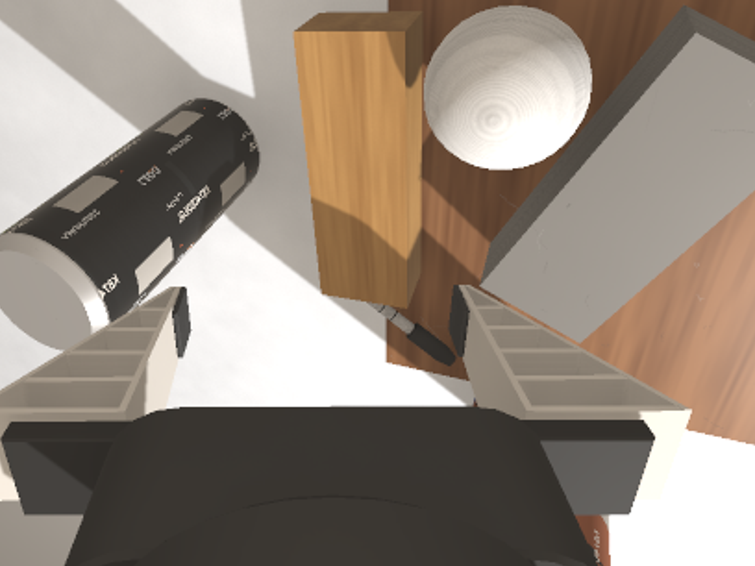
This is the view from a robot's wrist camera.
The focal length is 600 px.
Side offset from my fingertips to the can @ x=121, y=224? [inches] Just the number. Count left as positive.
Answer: 2.8
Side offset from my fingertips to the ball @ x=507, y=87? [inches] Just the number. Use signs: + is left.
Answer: -2.3
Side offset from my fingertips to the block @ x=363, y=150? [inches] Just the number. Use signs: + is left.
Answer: -0.8
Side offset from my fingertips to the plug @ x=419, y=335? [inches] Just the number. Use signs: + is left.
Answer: -2.2
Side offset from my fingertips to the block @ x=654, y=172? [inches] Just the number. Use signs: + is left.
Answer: -4.5
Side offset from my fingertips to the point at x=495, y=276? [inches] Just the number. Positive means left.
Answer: -3.0
